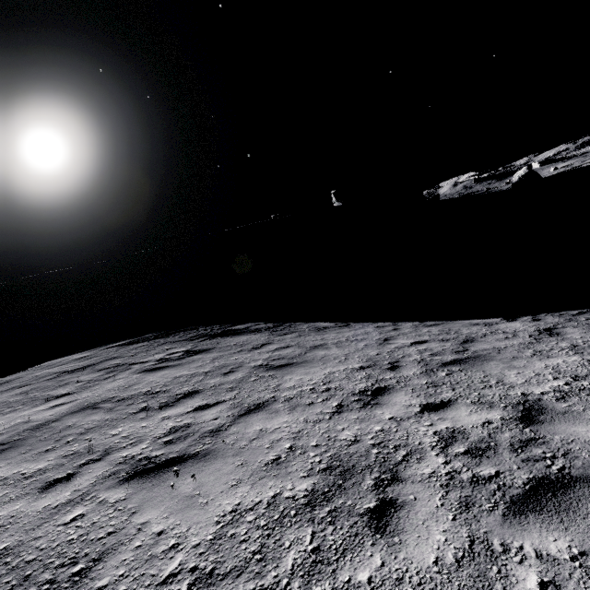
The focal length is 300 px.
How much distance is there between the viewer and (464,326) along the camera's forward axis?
966 centimetres

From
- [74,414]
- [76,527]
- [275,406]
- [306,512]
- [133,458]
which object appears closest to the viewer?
[306,512]

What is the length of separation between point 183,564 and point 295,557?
3.02 feet

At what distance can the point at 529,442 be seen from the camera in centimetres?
334

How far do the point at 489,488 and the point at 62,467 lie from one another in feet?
17.9

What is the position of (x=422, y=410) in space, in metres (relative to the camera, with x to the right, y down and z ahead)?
(1.92, 1.74, 4.44)

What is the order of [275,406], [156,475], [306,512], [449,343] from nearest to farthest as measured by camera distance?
[306,512], [156,475], [275,406], [449,343]

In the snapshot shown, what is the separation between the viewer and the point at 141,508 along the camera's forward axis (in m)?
3.15

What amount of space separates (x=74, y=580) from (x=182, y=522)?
862 mm

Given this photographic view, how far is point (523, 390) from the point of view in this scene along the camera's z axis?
15.3ft

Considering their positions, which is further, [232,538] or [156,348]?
[156,348]

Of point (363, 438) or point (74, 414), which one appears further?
point (74, 414)

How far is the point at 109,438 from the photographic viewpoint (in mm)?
4930

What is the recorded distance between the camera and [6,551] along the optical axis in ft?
9.34

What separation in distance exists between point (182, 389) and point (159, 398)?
21.6 inches

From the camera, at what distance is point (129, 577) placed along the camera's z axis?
2369 mm

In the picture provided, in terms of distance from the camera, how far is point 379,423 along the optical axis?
13.8 ft

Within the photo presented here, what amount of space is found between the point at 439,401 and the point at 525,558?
8.90ft

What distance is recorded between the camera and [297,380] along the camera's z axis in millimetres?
6621

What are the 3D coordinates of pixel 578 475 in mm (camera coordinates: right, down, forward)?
(2637, 1676, 2744)

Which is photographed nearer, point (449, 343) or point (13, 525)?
point (13, 525)

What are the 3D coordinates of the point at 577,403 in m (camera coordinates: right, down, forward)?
(3.86, 1.48, 4.04)

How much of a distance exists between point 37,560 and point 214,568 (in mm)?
1772
